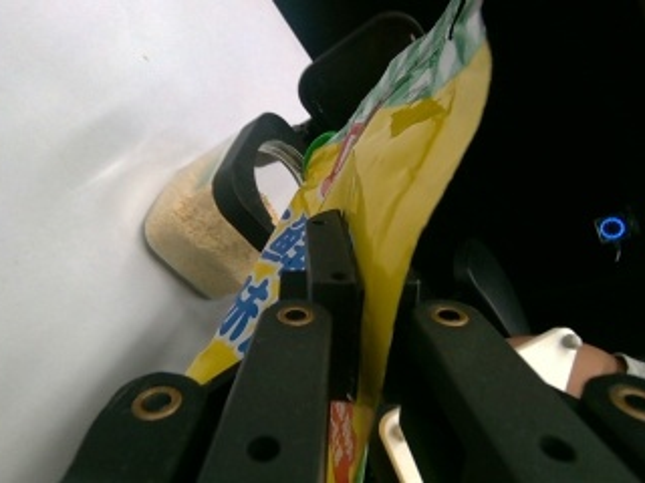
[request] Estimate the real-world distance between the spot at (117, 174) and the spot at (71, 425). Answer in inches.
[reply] 5.2
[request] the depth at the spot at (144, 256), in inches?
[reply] 9.5
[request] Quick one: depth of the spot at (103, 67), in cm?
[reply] 25.6
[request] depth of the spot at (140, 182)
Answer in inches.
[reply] 10.0
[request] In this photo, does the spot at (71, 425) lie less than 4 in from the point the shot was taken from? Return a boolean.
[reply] false
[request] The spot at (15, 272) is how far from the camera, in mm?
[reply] 188
